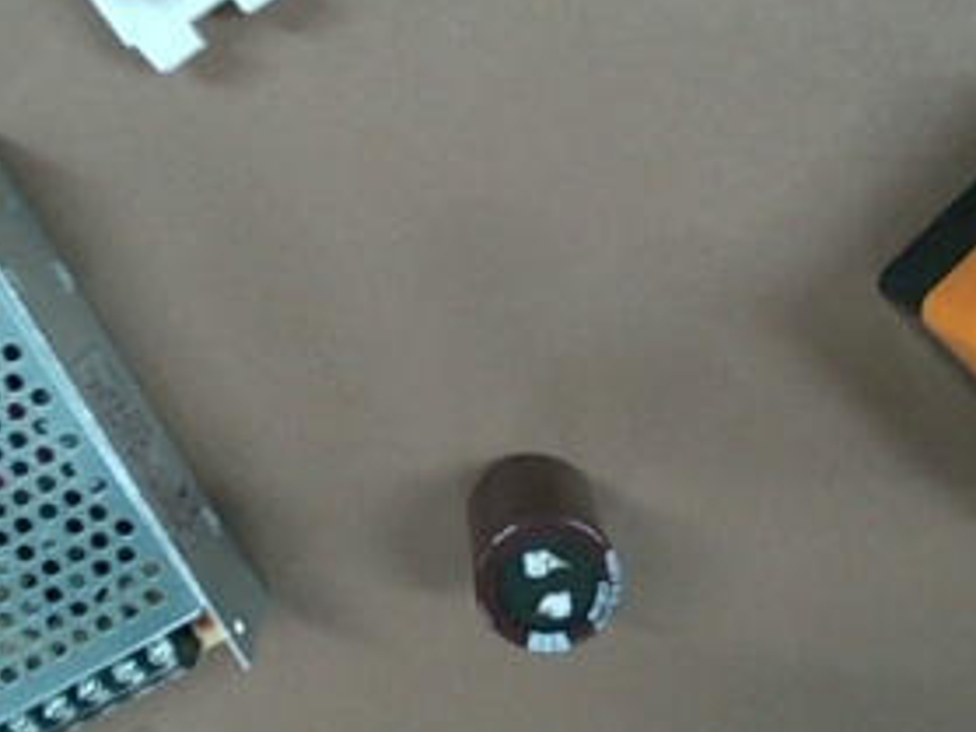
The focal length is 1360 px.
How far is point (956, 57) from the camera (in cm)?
30.0
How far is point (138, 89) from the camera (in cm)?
29.7
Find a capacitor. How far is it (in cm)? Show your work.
Position in the image: (543, 565)
Edge pixels: (474, 555), (617, 555)
Apparent size = 617 − 474 = 143 px
Real size ≈ 2.9 cm
Depth = focal length × real size ÷ apparent size = 1360 × 2.9 ÷ 143 = 27.6 cm
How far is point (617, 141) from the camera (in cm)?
30.3
